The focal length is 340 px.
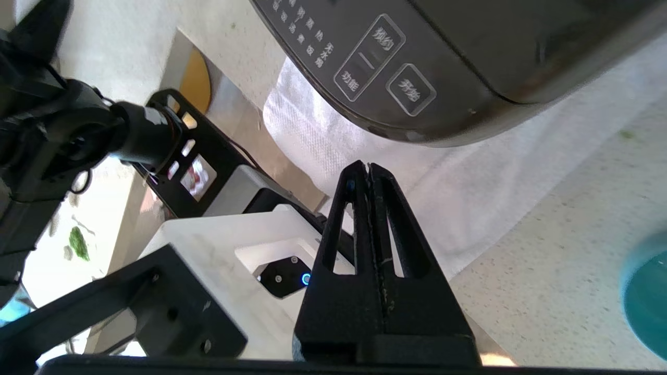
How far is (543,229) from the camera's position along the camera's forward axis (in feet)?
1.063

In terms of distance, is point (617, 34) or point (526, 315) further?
point (526, 315)

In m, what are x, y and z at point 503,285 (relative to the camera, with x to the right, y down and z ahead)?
(0.175, 0.101, 0.345)

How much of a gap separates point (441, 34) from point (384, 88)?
0.131 feet

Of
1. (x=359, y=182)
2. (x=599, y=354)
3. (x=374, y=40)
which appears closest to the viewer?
(x=359, y=182)

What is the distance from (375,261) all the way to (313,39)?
0.539 feet

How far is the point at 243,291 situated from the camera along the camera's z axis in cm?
24.1

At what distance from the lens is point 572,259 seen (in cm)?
31.5

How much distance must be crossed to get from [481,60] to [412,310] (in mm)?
131

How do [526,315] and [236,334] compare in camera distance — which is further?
[526,315]

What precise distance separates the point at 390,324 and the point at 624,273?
0.339 metres

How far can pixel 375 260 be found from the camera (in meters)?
0.088

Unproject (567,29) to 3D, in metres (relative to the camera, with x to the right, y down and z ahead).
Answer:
(0.096, -0.066, 0.137)

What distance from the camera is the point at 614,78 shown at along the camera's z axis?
280 millimetres

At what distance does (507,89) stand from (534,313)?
0.910ft

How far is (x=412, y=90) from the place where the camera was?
179mm

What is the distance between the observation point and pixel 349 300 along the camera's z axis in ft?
0.247

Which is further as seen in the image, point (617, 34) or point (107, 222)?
point (107, 222)

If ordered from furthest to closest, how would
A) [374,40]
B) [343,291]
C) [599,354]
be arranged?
[599,354] → [374,40] → [343,291]

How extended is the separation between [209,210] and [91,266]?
0.455m

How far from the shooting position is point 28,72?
12.59 inches

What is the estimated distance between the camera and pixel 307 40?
0.210 meters

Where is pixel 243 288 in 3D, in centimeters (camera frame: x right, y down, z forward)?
(-6.7, 7.3, 24.3)
